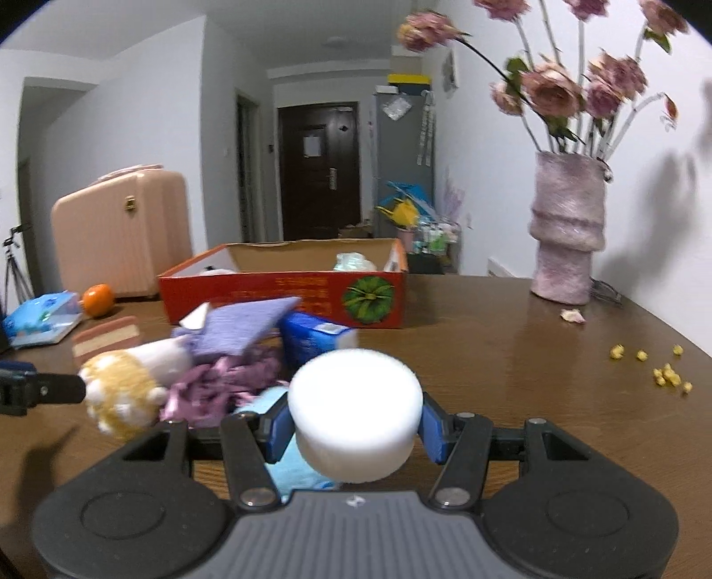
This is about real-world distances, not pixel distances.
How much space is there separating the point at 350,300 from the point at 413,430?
0.274m

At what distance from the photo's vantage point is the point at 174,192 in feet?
1.701

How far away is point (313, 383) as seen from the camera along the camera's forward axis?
126mm

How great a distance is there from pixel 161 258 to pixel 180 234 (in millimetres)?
75

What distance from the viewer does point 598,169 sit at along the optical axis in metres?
0.359

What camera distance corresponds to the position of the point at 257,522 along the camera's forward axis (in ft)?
0.159

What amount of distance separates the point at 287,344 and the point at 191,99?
2.958 m

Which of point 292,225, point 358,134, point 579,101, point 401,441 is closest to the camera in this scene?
point 401,441

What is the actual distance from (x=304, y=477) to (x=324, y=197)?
4.830 metres

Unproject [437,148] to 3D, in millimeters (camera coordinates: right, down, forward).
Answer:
(685, -1481, 2496)

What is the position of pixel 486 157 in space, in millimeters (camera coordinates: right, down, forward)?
(624, -796, 1380)

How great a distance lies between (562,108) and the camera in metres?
0.264

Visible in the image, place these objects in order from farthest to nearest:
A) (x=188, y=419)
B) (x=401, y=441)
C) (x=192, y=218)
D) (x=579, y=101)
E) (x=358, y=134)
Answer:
(x=358, y=134)
(x=192, y=218)
(x=579, y=101)
(x=188, y=419)
(x=401, y=441)

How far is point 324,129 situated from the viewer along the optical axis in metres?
4.171

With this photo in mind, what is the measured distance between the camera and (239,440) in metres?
0.081

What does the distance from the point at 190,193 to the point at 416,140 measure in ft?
6.731

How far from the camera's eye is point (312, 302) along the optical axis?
38.7cm

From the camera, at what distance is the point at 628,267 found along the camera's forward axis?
49.9cm

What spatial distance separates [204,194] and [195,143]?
18.70 inches

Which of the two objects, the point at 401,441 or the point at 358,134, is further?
the point at 358,134

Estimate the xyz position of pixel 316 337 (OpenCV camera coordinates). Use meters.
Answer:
(-0.034, 0.013, 0.269)

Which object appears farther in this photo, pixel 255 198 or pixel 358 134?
pixel 358 134

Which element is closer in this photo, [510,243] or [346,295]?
[346,295]
